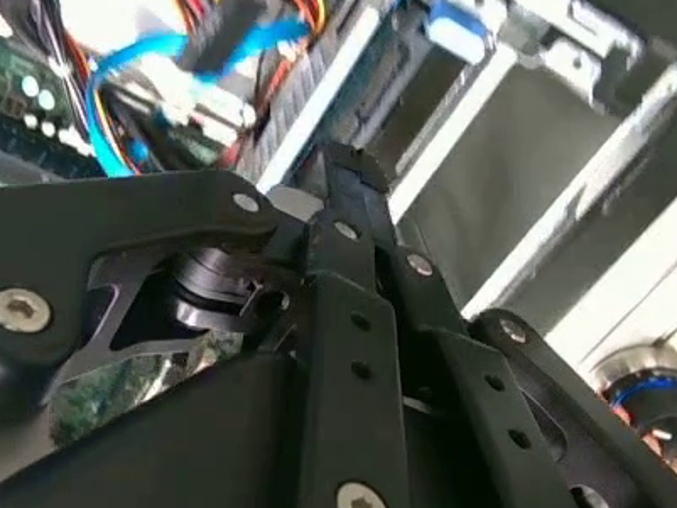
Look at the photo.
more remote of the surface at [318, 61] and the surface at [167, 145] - The surface at [167, 145].
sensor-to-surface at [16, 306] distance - 7.1 cm.
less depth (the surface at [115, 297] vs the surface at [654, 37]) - The surface at [115, 297].
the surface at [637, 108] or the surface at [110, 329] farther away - The surface at [637, 108].
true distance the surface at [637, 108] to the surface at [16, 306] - 17.7 cm.
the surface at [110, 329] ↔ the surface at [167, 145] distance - 20.9 cm.
